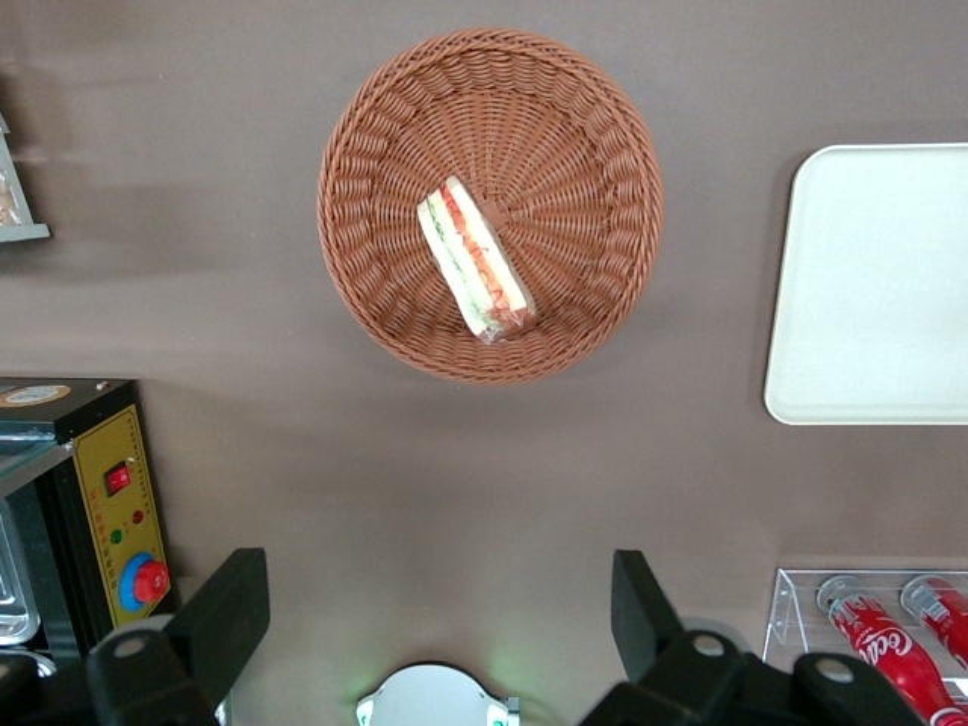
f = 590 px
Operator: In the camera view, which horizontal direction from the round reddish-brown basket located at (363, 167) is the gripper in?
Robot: right
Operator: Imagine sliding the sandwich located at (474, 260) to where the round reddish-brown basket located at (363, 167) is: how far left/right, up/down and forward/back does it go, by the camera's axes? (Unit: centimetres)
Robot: 9.8 cm left; 9.1 cm up; 4.3 cm forward
